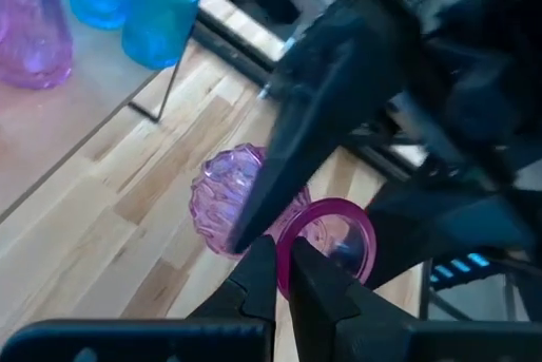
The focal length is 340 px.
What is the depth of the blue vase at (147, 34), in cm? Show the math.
Real span ≈ 6.7 cm
Edge pixels: (122, 34), (189, 34)
Apparent span = 189 − 122 = 67 px
Distance from the camera = focal length × real span / apparent span = 340 × 6.7 / 67 = 34.0 cm
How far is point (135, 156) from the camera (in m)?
0.47
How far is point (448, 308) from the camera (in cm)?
185.8
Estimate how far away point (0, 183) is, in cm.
24.7
